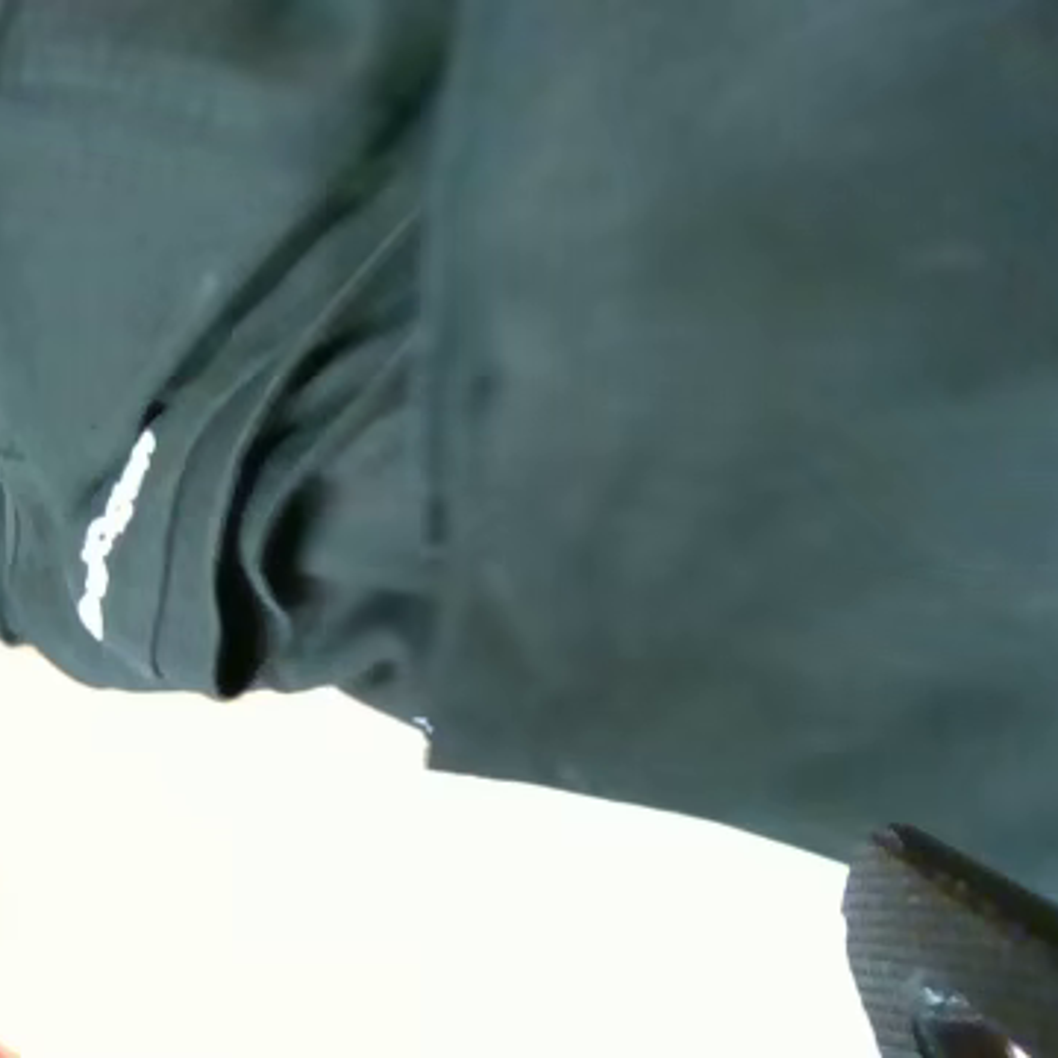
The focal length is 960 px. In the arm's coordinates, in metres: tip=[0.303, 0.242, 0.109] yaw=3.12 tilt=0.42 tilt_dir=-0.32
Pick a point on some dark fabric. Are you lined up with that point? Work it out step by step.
Dark fabric: pixel (665, 548)
Going straight down, the gripper lands at: (610, 582)
Offset right in the picture ~ 0.010 m
Offset up in the picture ~ 0.008 m
Picture right, in the arm's axes = (cos(yaw), sin(yaw)) = (cos(3.12), sin(3.12)) = (-1.000, 0.022)
Picture up, in the arm's axes = (-sin(yaw), cos(yaw)) = (-0.022, -1.000)
Move = offset right * picture right + offset up * picture up = 0.010 * (-1.000, 0.022) + 0.008 * (-0.022, -1.000) = (-0.010, -0.008) m
New position = tip + move = (0.303, 0.242) + (-0.010, -0.008) = (0.293, 0.234) m
Distance to move = sqrt((-0.010)**2 + (-0.008)**2) = 0.013 m
Lined up (within 0.02 m)? 0.013 < 0.02, so yes
